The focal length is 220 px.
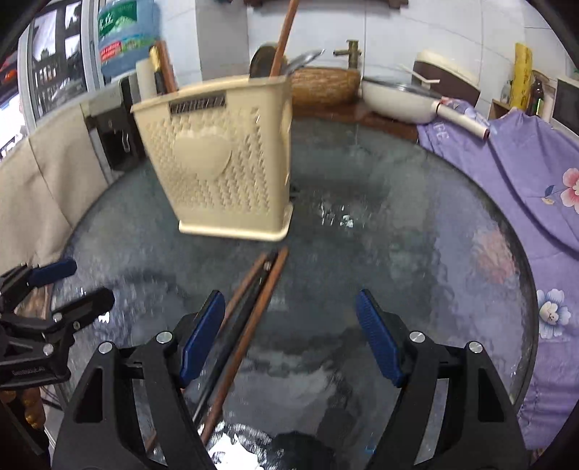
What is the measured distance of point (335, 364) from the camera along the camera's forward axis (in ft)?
0.46

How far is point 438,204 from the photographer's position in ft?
0.91

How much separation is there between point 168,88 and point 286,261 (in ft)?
0.74

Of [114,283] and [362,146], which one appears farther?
[362,146]

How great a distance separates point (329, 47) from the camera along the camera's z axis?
2.514 feet

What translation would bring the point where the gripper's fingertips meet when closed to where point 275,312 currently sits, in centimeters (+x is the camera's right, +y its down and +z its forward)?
(-1.3, 2.9, 4.6)

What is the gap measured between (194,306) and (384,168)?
35.2 centimetres

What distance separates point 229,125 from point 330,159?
0.26m

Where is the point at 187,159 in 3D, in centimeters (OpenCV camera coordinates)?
(-9.0, -6.5, 17.4)

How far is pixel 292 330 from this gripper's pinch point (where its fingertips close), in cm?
5.2

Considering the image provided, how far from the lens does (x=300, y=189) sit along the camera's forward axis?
0.30m

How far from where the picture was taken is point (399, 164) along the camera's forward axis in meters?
0.37

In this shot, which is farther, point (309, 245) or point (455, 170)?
point (455, 170)

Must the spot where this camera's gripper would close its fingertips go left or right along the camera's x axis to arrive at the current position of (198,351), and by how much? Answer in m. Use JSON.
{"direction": "left", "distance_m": 0.036}

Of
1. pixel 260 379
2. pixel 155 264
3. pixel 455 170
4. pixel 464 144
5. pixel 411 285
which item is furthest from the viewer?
pixel 464 144

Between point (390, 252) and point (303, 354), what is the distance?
13.7 centimetres

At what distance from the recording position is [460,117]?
43.1 cm

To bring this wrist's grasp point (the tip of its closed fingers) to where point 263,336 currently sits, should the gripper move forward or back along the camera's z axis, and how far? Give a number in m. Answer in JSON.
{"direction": "forward", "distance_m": 0.031}

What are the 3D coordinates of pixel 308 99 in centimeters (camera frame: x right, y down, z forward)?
(6.4, -44.5, 64.1)

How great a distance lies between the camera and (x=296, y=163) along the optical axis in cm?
36.3

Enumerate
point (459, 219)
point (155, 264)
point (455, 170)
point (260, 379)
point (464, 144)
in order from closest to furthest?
1. point (260, 379)
2. point (155, 264)
3. point (459, 219)
4. point (455, 170)
5. point (464, 144)

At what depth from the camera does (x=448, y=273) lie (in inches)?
7.53

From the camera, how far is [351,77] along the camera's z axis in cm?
60.0

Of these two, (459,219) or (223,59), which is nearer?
(459,219)

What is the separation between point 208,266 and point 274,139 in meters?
0.14

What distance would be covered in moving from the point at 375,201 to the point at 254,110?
0.20 m

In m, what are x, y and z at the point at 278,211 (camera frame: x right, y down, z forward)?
(-0.011, -0.021, 0.213)
